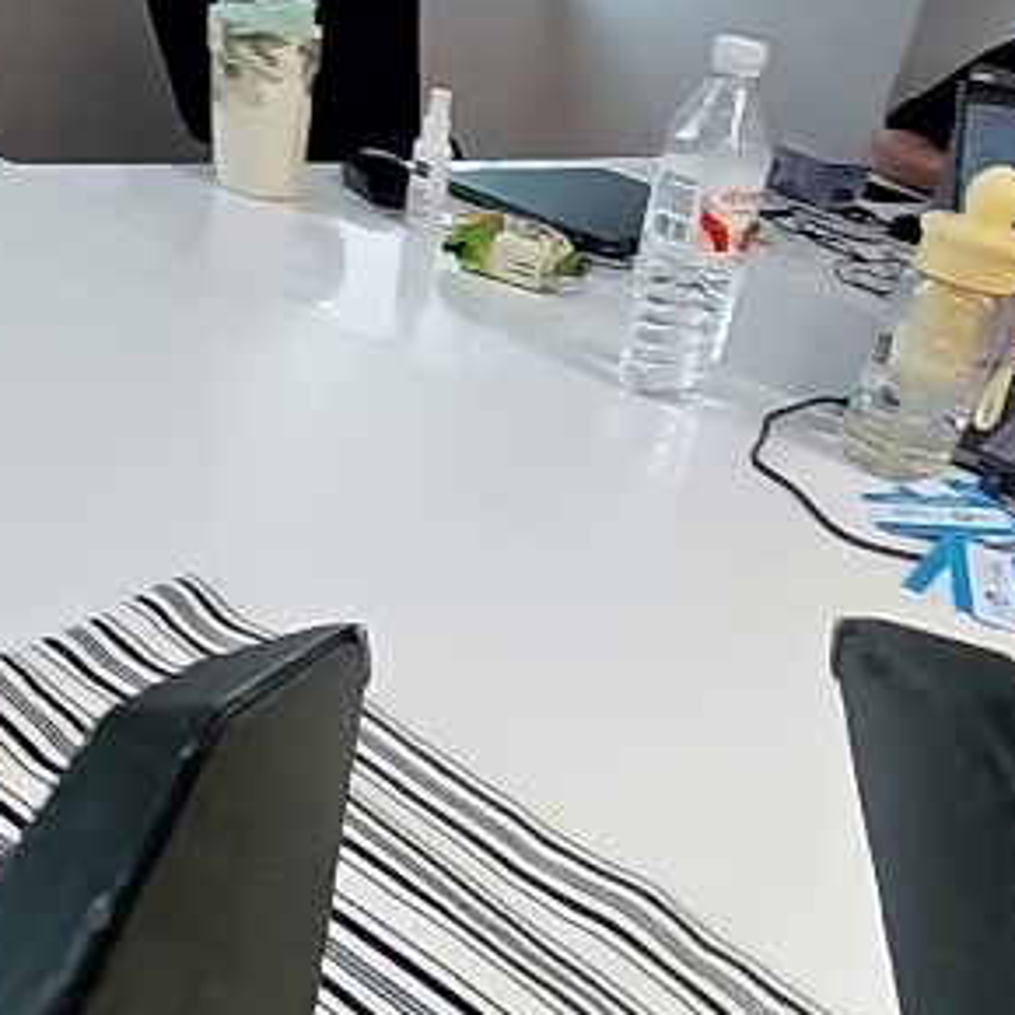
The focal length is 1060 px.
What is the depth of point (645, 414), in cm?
64.7
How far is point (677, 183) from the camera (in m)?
0.641
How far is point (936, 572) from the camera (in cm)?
54.7
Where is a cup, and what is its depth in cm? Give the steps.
Position in the image: (264, 40)
Endpoints: (211, 94), (309, 94)
Apparent size = 309 - 211 = 98 px
Actual size ≈ 7.4 cm
Distance from the camera = focal length · actual size / apparent size = 1060 · 7.4 / 98 = 80.0 cm
